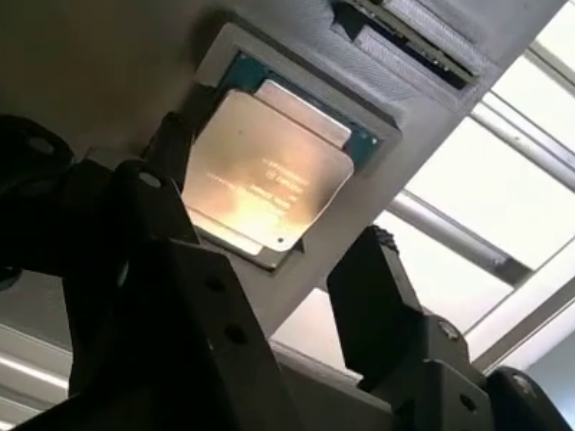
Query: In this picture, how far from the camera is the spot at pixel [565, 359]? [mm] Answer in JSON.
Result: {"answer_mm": 305}
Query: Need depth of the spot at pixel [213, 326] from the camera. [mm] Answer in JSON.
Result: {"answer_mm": 77}
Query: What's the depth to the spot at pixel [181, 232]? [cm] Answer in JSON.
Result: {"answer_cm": 9.9}
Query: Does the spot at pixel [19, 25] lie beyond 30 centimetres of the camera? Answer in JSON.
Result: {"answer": false}
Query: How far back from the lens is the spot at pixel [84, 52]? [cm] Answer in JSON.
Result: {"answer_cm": 15.1}
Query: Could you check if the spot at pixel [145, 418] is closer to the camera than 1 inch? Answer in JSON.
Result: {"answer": false}
